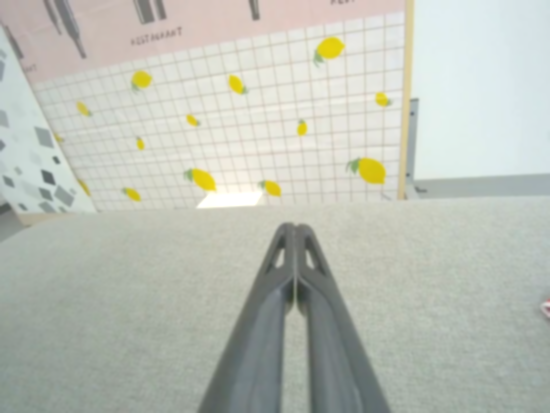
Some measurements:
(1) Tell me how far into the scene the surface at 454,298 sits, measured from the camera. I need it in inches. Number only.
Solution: 9.2
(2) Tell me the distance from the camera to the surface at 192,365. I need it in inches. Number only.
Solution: 8.8
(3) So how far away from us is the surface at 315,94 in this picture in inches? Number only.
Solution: 31.6
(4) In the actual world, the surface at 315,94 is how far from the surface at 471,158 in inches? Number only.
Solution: 24.0
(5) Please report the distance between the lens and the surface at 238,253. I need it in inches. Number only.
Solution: 13.4
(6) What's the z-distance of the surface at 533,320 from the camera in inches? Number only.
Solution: 8.0
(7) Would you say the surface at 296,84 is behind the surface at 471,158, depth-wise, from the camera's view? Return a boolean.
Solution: False
